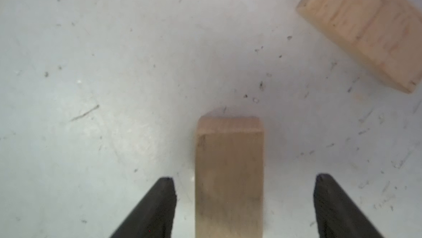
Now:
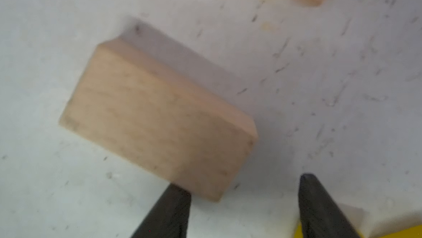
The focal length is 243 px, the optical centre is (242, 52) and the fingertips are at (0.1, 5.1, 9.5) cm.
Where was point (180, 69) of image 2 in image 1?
[286, 120]
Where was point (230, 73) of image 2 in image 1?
[324, 129]
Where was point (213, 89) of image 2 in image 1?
[308, 140]
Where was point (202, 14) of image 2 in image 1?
[311, 81]
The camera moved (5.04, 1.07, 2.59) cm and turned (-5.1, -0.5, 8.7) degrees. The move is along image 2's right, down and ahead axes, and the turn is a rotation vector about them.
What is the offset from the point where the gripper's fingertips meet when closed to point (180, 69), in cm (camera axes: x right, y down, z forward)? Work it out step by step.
Same point in image 1: (286, 120)
Lens distortion: small
With the camera's turn undone = (286, 120) rotated by (5.1, 0.5, -8.7) degrees = (295, 90)
Disparity in x = 295 − 180 = 115 px
Pixels from centre = 295 − 242 = 53 px
Depth = (focal length × move right − pixels from centre × move ahead) ÷ disparity = (243 × 5.04 − 53 × 2.59) ÷ 115 = (1224.72 − 137.27) ÷ 115 = 1087.45 ÷ 115 = 9.5 cm
Right of the camera = (x − centre x) × depth ÷ focal length = (180 − 242) × 9.5 ÷ 243 = -2.4 cm
Down from the camera = (y − centre y) × depth ÷ focal length = (69 − 52) × 9.5 ÷ 243 = 0.7 cm
From the fingertips = (right, down, depth) − fingertips = (-2.4, 0.7, 9.5) − (0.1, 5.1, 9.5) = (-2.5, -4.4, 0.0) cm
Between the fingers? no
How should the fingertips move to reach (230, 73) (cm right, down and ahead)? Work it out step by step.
Same point in image 1: (324, 129)
Lens distortion: small
With the camera's turn undone = (324, 129) rotated by (5.1, 0.5, -8.7) degrees = (333, 93)
Disparity in x = 333 − 230 = 103 px
Pixels from centre = 333 − 242 = 91 px
Depth = (focal length × move right − pixels from centre × move ahead) ÷ disparity = (243 × 5.04 − 91 × 2.59) ÷ 103 = (1224.72 − 235.69) ÷ 103 = 989.03 ÷ 103 = 9.6 cm
Right of the camera = (x − centre x) × depth ÷ focal length = (230 − 242) × 9.6 ÷ 243 = -0.5 cm
Down from the camera = (y − centre y) × depth ÷ focal length = (73 − 52) × 9.6 ÷ 243 = 0.8 cm
From the fingertips = (right, down, depth) − fingertips = (-0.5, 0.8, 9.6) − (0.1, 5.1, 9.5) = (-0.6, -4.3, 0.1) cm
Between the fingers? no
